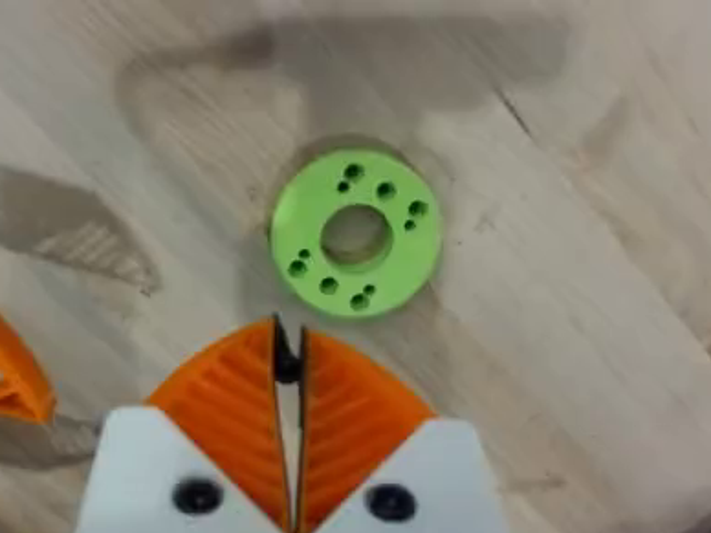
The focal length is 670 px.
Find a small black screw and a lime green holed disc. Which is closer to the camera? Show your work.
Small black screw: pixel (391, 502), depth ≈ 11.5 cm
Lime green holed disc: pixel (354, 176), depth ≈ 34.1 cm
Depths: 11.5 < 34.1
Closer: small black screw
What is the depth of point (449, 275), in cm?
37.3
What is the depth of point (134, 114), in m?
0.343
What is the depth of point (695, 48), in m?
0.329
